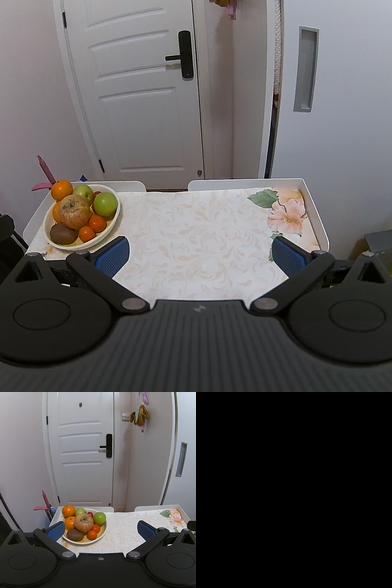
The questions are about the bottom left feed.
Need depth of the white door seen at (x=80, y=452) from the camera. About 1271 mm.
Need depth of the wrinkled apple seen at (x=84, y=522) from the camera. About 384 mm.
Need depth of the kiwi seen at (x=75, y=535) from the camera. About 385 mm.
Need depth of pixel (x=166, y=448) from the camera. About 482 mm.
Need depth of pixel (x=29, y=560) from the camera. About 46 mm.
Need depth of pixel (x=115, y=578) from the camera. About 41 mm.
